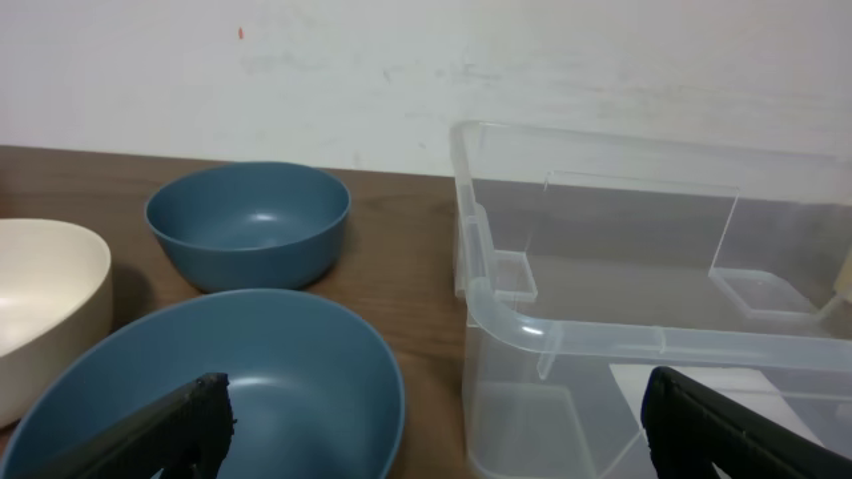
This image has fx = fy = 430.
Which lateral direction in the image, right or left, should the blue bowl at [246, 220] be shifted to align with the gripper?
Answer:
right
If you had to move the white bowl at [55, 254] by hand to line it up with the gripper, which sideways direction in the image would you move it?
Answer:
right
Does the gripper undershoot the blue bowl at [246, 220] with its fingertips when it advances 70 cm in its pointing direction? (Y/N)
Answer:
N
